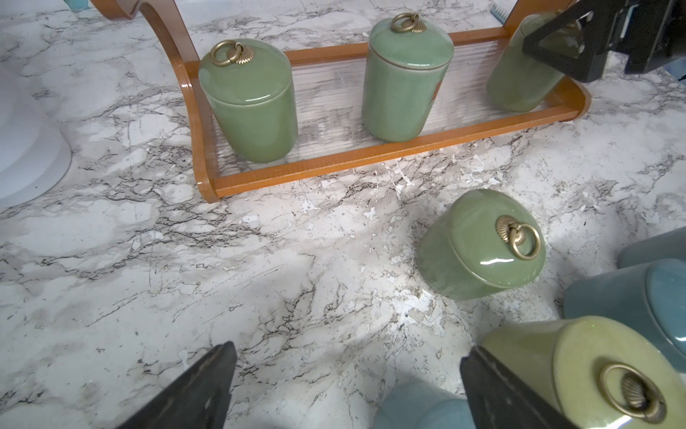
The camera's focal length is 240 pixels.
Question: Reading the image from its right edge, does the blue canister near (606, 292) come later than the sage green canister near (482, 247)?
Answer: no

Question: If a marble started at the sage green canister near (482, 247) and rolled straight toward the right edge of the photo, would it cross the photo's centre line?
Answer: no

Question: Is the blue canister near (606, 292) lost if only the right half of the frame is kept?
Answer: no

